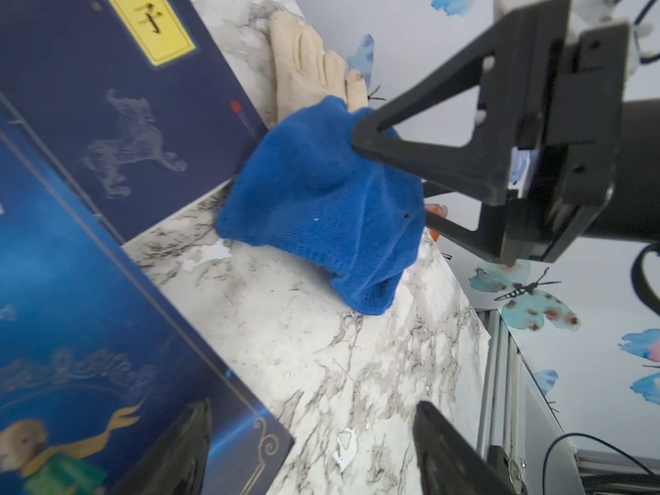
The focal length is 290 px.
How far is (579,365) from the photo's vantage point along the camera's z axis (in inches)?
18.98

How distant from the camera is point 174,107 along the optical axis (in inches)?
6.48

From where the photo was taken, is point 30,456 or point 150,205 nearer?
point 30,456

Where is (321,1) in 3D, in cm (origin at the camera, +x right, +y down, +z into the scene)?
(-1.2, -30.4, 38.4)

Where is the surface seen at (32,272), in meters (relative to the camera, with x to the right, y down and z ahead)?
(-0.111, 0.009, 0.099)

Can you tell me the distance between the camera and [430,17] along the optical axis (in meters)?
0.353

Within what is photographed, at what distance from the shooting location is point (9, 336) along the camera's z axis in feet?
0.298

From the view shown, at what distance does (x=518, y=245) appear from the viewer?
5.76 inches

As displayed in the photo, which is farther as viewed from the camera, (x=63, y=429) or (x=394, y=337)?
(x=394, y=337)

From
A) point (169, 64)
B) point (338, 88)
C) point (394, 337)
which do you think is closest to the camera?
point (169, 64)

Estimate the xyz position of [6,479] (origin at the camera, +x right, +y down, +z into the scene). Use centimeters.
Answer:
(-10.3, 6.9, 8.3)

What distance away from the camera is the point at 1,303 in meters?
0.091

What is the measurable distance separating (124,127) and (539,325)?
58.0 cm

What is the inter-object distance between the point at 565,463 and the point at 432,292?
0.378 metres

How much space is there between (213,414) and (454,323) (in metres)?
0.345

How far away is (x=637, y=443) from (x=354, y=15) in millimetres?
718

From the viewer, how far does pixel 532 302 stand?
1.570 feet

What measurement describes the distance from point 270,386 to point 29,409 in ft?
0.374

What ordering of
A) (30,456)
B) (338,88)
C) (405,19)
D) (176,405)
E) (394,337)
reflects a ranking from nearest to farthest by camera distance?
(30,456), (176,405), (394,337), (338,88), (405,19)

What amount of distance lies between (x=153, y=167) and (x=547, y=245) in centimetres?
19.7

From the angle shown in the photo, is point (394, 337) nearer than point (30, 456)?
No

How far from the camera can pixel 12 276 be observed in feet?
0.311

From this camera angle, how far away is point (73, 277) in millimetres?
106
